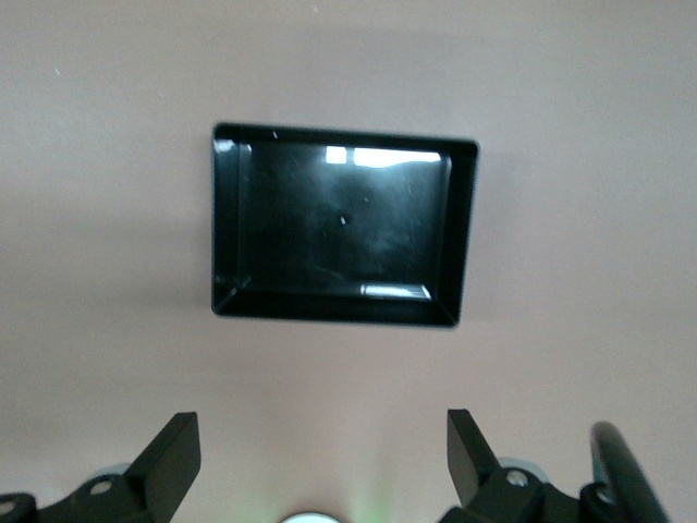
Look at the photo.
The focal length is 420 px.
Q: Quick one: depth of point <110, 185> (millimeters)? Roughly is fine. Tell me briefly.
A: The camera is 603 mm from point <110, 185>.
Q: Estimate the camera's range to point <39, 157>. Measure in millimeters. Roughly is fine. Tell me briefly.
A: About 593 mm from the camera.
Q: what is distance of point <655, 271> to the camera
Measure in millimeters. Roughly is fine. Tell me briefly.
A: Roughly 635 mm from the viewpoint.
